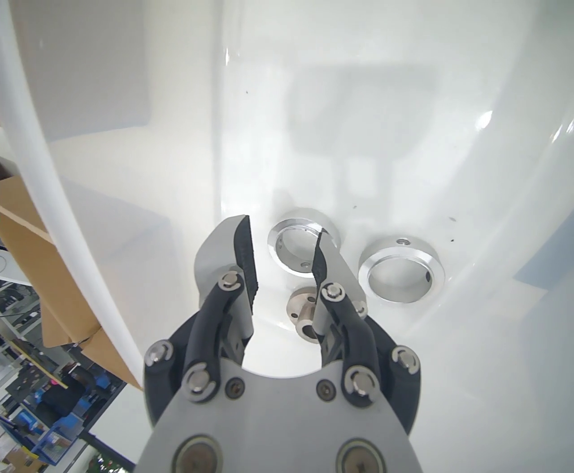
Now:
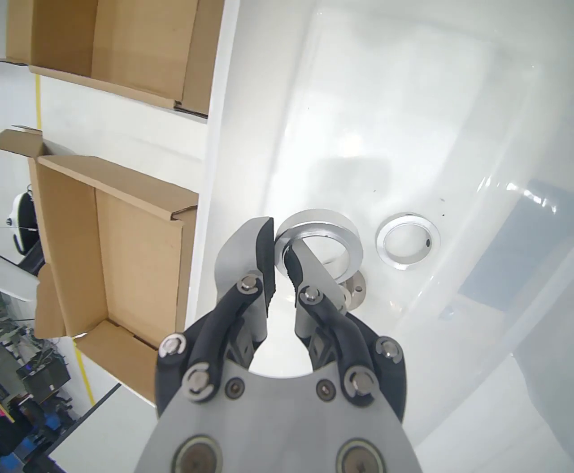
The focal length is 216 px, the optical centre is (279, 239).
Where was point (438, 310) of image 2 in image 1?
[438, 342]
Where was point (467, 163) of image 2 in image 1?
[495, 169]
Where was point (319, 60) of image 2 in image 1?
[252, 10]
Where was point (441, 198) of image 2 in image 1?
[451, 219]
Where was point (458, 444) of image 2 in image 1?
[457, 443]
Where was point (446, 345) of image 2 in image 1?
[447, 371]
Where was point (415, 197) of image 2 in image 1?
[412, 217]
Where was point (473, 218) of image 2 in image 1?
[495, 245]
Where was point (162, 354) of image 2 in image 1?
on the gripper
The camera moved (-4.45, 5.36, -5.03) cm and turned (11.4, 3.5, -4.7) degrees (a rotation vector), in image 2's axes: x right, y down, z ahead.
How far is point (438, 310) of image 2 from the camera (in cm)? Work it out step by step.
Same point in image 1: (438, 342)
Lens distortion: too large to triangulate
Estimated depth ≈ 20.0 cm
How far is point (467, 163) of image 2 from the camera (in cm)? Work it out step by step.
Same point in image 1: (495, 169)
Lens distortion: too large to triangulate
Estimated depth ≈ 15.8 cm
